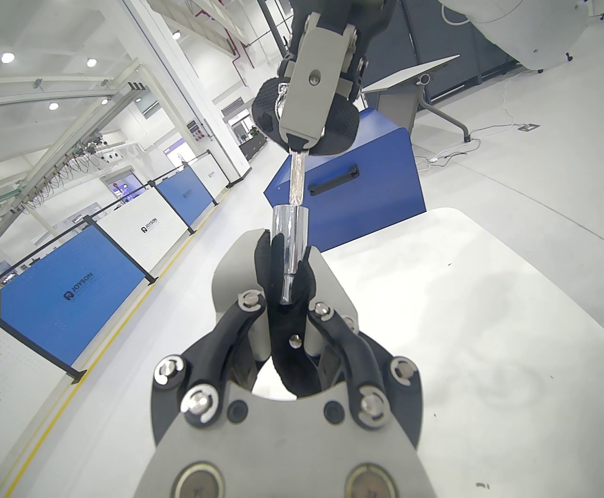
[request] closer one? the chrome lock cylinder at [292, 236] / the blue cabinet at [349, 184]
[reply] the chrome lock cylinder
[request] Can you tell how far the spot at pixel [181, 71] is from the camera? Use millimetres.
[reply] 4227 millimetres
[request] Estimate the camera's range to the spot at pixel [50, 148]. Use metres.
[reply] 4.292 metres
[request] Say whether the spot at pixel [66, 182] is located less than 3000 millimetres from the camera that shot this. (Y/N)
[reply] N
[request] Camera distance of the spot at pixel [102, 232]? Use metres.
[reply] 2.903 metres
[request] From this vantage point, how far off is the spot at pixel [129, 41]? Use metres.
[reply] 3.696 metres
